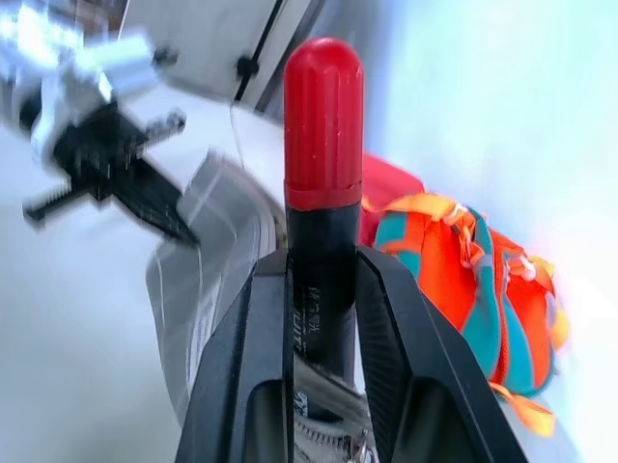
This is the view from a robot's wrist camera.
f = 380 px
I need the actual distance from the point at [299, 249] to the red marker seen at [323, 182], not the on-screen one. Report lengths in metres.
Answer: 0.018 metres.
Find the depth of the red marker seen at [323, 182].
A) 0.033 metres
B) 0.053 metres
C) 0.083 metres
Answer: C
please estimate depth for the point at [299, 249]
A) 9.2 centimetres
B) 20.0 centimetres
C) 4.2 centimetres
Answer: A
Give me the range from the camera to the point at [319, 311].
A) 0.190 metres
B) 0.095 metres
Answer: B
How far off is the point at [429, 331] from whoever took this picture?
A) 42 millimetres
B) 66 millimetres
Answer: B
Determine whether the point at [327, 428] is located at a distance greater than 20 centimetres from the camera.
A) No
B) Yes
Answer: A
